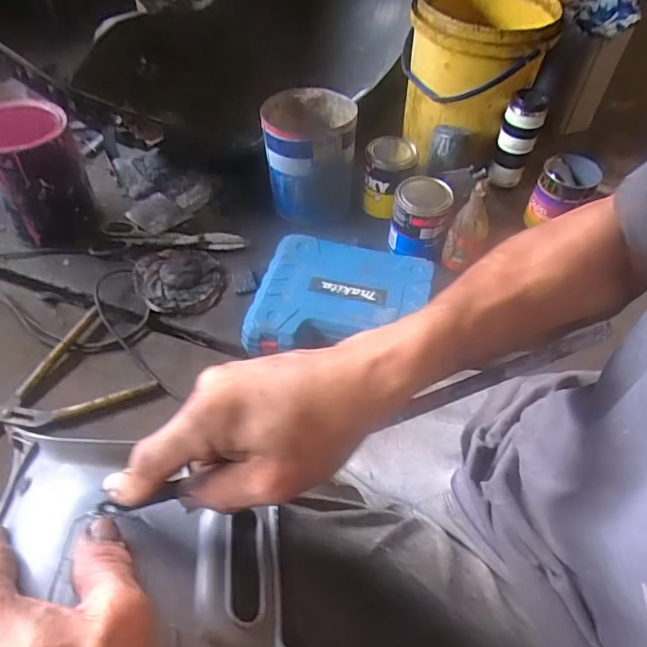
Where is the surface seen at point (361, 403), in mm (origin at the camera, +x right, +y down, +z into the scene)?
(18, 37, 228)

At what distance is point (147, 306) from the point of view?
83.0cm

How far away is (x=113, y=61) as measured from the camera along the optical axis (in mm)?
1086

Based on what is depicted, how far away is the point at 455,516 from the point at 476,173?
729 mm

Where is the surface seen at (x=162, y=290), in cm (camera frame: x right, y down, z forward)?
(-26.8, -5.5, 83.3)

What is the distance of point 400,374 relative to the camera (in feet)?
0.781

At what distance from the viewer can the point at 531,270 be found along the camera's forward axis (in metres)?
0.286

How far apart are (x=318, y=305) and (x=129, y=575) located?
566 millimetres

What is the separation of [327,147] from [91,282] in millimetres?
475

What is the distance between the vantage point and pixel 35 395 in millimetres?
738

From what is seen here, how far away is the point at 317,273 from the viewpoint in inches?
31.37

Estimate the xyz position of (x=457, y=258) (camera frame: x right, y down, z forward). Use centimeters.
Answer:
(23.3, -11.3, 85.9)

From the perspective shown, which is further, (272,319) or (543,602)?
(272,319)

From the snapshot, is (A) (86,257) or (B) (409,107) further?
(B) (409,107)

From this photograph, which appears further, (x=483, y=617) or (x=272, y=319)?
(x=272, y=319)

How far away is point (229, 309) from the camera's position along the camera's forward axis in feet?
2.758

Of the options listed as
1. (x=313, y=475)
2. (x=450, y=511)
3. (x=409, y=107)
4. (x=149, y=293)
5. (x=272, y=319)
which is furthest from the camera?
(x=409, y=107)

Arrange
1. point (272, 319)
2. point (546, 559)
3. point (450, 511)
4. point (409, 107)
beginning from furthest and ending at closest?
point (409, 107), point (272, 319), point (450, 511), point (546, 559)

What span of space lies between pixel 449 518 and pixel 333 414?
209mm

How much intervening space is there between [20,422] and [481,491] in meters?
0.642

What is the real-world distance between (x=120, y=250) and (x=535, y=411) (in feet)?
2.550

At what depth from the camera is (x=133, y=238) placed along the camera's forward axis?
92.2 cm

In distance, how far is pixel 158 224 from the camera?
3.109 ft
